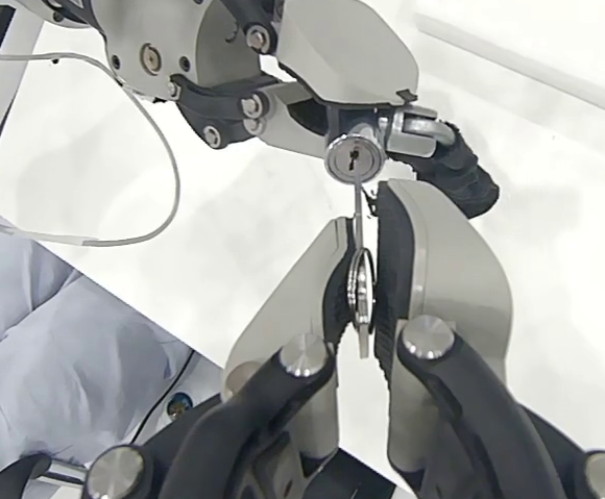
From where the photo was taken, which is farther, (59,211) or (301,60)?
(59,211)

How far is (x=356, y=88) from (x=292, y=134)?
0.044m

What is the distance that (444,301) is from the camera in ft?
0.313

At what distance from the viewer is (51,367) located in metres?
0.706

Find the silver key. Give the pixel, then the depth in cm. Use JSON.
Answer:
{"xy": [361, 283], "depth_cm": 11.4}

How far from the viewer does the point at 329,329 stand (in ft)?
0.341

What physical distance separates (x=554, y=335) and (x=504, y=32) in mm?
255

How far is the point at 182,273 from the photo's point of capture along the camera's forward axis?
1.810 feet

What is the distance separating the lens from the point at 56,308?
0.731 metres

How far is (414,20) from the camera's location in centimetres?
42.3

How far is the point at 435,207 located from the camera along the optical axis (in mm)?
108

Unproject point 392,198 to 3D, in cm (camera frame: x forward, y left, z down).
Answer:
(11.4, -2.0, -1.2)

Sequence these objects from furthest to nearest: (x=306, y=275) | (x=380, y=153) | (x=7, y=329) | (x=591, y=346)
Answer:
(x=7, y=329) > (x=591, y=346) > (x=380, y=153) > (x=306, y=275)

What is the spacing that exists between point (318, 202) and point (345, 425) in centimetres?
21.3

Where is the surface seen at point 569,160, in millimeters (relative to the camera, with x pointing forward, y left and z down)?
(390, -221, -75)

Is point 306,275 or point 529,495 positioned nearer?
point 529,495

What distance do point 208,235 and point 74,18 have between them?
320 mm

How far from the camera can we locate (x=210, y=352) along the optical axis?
54.1cm
